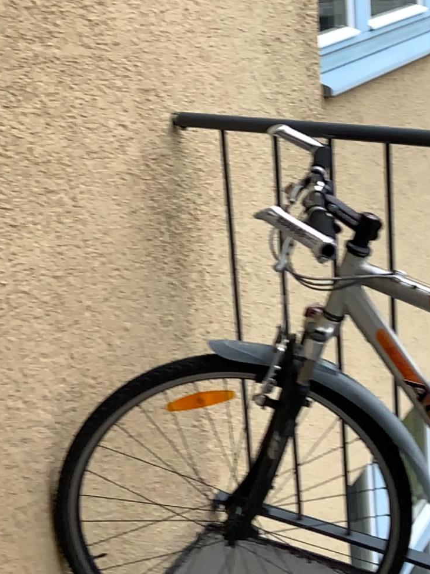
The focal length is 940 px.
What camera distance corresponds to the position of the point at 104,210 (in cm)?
191

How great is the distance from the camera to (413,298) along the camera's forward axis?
1.61 m

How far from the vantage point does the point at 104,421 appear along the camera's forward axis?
6.16 feet

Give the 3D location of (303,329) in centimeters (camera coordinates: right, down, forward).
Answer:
(17, 8, 176)

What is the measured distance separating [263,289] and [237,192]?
0.26m

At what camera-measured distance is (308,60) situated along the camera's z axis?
252 cm

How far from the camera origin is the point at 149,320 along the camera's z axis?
210cm

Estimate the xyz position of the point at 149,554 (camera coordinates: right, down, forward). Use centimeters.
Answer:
(-15, 60, 223)

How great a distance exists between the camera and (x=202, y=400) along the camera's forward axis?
5.93 ft

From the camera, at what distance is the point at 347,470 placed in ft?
10.1

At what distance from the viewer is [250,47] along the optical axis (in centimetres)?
227

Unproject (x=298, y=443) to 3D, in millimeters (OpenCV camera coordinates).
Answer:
(258, 474, 2919)

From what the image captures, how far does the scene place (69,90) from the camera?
69.7 inches
